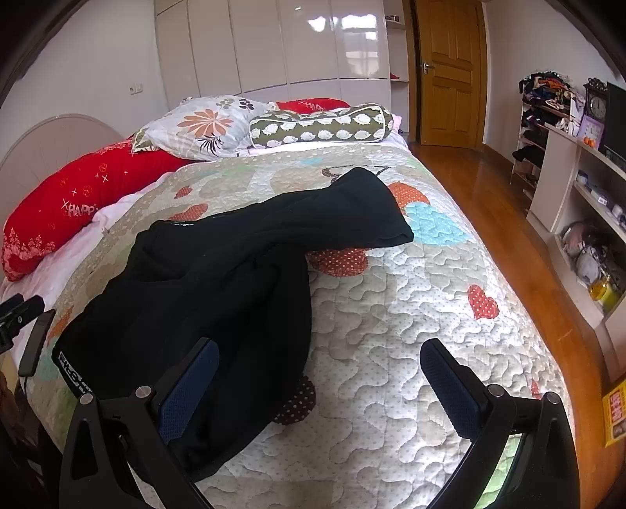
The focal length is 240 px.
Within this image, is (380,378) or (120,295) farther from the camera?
(120,295)

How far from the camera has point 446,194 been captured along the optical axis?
417 mm

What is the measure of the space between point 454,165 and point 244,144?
6.526ft

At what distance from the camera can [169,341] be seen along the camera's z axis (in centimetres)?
17.2

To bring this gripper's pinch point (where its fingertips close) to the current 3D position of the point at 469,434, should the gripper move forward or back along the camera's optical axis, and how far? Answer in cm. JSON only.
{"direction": "back", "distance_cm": 7.4}

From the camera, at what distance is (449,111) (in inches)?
78.07

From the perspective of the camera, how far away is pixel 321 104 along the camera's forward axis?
1029 mm

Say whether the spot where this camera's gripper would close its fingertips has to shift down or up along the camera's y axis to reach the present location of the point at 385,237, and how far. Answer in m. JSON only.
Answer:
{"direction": "up", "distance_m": 0.070}

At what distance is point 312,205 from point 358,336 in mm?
166

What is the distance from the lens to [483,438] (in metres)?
0.04

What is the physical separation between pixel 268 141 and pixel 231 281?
57.2 cm

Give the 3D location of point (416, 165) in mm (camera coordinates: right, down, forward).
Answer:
(212, -230, 466)

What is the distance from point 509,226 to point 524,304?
2.058 ft

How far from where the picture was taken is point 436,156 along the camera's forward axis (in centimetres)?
200.5

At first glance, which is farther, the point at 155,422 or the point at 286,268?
the point at 286,268

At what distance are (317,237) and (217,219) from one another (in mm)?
193

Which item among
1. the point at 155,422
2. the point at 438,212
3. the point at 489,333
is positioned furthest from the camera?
the point at 438,212

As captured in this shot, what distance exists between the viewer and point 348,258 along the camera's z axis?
0.841 ft

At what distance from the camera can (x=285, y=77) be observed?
61.07 inches

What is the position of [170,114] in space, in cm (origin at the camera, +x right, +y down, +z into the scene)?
(-53.9, -56.5, 61.7)

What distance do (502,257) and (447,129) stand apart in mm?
2010

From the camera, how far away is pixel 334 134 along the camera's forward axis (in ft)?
1.95

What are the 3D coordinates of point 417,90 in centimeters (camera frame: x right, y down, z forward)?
(107.4, -196.5, 194.4)

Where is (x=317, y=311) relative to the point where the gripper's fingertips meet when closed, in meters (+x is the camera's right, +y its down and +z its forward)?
(-0.003, 0.000, 0.086)

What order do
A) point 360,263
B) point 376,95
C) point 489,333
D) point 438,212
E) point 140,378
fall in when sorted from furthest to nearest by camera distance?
1. point 376,95
2. point 438,212
3. point 360,263
4. point 489,333
5. point 140,378

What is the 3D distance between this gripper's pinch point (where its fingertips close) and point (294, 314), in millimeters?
60
